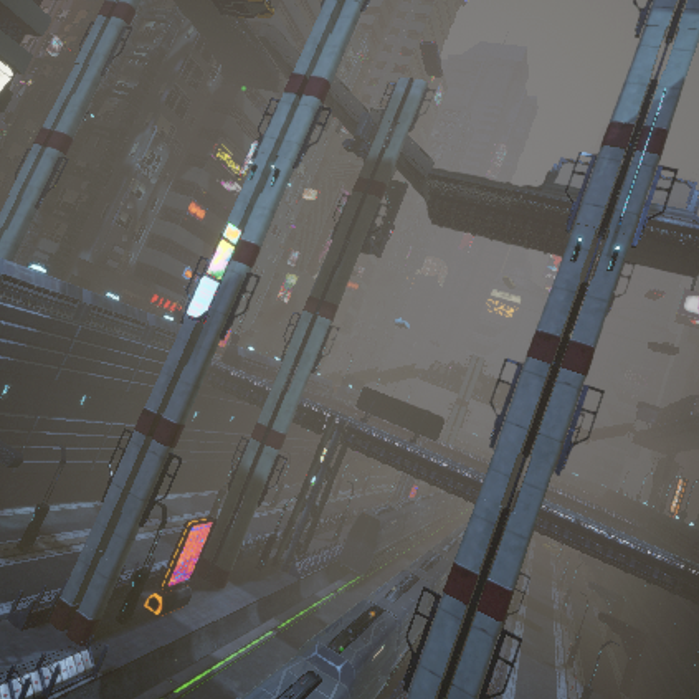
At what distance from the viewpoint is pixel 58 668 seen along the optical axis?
20.5 m

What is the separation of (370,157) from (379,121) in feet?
10.1

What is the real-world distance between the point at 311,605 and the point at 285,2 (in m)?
55.5

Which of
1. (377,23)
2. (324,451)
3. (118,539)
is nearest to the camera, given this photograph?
(118,539)

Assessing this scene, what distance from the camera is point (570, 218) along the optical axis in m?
20.4

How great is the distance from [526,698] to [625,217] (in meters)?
32.0

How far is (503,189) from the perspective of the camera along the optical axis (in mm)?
33342

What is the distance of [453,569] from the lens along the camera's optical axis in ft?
63.3

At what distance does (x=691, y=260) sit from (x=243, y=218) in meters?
26.4

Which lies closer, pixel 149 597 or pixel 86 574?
pixel 86 574

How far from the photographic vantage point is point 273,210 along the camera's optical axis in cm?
2535

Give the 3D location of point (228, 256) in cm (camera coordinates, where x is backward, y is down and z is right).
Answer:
(-2478, -443, -561)

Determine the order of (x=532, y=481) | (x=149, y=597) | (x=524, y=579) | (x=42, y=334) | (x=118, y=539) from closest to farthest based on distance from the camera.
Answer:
(x=532, y=481), (x=118, y=539), (x=149, y=597), (x=42, y=334), (x=524, y=579)

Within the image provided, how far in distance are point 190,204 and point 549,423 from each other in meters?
42.6

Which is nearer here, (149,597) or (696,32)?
(696,32)

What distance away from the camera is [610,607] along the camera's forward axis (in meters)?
54.2

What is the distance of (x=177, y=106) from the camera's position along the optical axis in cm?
4770

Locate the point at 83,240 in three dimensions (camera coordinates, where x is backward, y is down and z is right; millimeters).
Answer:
(-45874, -9570, -22796)

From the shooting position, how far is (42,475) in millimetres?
35254

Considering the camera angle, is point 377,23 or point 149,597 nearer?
point 149,597

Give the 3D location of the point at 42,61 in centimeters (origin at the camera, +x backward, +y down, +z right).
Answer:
(-5391, -2975, -3151)

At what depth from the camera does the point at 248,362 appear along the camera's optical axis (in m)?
52.3

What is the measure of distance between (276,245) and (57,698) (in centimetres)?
5701
